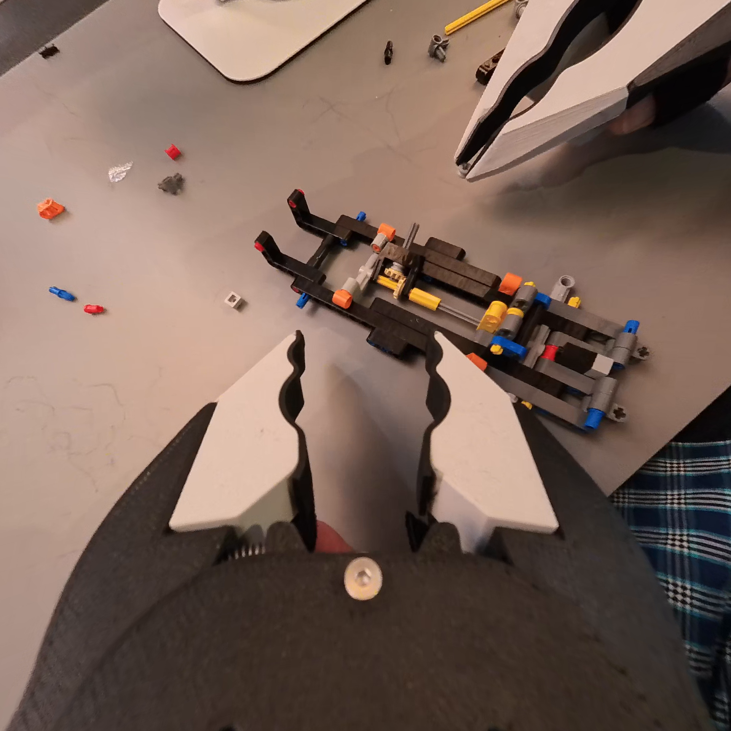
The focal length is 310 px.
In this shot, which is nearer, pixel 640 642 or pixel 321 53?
pixel 640 642

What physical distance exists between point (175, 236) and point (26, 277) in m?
0.12

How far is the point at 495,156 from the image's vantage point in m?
0.15

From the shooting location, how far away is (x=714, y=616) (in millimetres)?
115

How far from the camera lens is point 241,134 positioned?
9.01 inches

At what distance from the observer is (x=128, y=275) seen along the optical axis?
0.21 m

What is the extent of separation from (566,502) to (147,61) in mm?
425

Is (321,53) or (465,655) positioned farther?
(321,53)

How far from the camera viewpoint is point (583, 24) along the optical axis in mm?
128

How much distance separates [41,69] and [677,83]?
0.49 m

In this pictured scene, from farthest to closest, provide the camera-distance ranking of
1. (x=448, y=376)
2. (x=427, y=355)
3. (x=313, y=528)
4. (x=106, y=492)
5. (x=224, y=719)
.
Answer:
(x=106, y=492)
(x=313, y=528)
(x=427, y=355)
(x=448, y=376)
(x=224, y=719)

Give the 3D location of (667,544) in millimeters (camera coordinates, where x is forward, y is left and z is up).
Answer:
(129, -127, -75)

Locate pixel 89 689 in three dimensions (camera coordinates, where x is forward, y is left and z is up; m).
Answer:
(0.039, 0.035, -0.041)

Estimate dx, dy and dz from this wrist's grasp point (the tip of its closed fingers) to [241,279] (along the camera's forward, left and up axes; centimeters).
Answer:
(4.5, 7.9, 4.0)

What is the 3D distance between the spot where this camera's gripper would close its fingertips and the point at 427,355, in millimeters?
37

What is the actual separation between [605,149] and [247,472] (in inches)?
10.00

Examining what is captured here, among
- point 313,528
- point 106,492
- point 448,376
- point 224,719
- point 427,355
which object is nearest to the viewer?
point 224,719

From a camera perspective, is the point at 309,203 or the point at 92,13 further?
the point at 92,13

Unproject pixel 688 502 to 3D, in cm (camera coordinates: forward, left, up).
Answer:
(13.4, -14.1, -6.0)

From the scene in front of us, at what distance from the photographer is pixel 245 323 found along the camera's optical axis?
0.19 meters

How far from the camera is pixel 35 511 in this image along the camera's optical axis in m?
0.17

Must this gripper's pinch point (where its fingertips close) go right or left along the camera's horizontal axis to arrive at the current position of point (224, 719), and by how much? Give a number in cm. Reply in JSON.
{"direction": "left", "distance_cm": 1.7}

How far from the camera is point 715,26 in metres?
0.10

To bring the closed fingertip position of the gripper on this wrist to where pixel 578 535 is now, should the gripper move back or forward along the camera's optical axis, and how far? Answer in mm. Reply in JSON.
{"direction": "back", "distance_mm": 93}

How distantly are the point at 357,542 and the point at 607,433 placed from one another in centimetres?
12.9

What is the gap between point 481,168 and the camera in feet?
0.51

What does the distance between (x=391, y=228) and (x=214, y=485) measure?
0.15m
